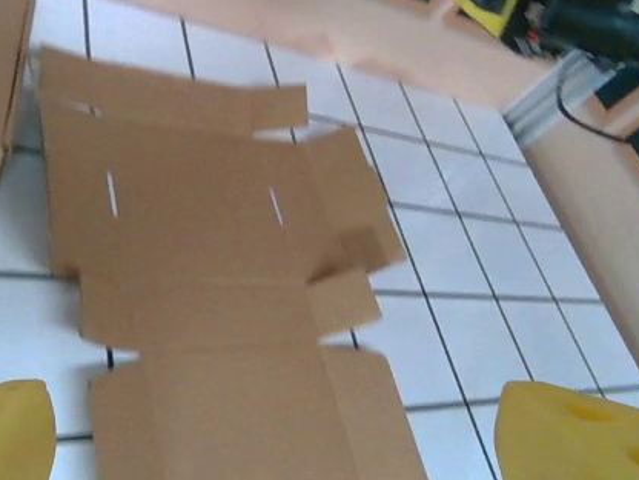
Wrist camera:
Prompt: How far ahead, along the approach direction, is the blank located at (221, 277) from the gripper fingers?
Response: Roughly 0.31 m ahead of the tips.

Prompt: Checking alignment with the blank located at (221, 277): does the arm go left or right?
Response: Left.

